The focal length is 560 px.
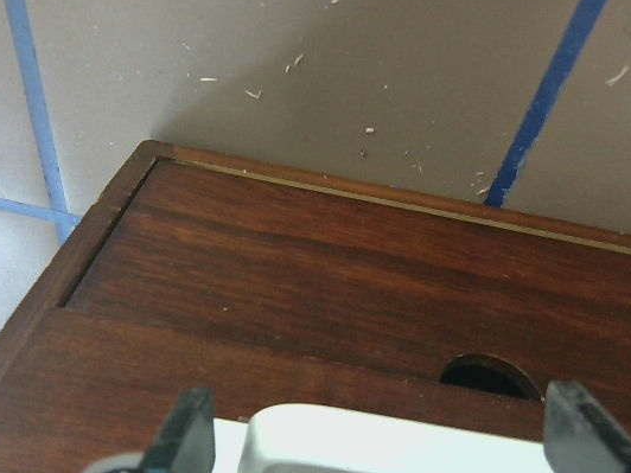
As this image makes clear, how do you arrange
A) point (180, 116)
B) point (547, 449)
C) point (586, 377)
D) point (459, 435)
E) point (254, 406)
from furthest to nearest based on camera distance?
point (180, 116) → point (586, 377) → point (254, 406) → point (459, 435) → point (547, 449)

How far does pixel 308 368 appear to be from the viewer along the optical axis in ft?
0.624

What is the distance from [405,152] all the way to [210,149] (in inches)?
3.92

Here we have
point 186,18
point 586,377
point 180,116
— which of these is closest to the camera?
point 586,377

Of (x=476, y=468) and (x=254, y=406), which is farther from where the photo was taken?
(x=254, y=406)

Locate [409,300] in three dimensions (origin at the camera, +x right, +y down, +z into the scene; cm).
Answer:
(4.1, 2.8, 23.9)

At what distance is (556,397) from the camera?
130mm

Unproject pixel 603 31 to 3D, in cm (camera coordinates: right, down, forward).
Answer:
(11.5, -8.2, 21.9)

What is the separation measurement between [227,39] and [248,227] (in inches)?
3.28

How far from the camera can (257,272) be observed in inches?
9.35

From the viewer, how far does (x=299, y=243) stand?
0.831 ft

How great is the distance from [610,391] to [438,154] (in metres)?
0.130

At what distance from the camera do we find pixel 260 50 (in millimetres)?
250

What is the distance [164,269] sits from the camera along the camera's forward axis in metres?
0.231

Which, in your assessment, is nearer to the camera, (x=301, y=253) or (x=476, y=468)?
(x=476, y=468)

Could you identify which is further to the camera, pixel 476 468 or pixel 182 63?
pixel 182 63

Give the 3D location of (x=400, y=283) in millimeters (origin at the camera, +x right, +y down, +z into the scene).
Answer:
(38, 21, 245)

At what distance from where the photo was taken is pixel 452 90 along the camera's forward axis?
246 mm

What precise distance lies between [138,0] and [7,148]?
0.127m

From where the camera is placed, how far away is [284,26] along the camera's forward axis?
0.241 m

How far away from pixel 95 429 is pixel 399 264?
0.464 feet

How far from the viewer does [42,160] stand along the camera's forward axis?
315 millimetres
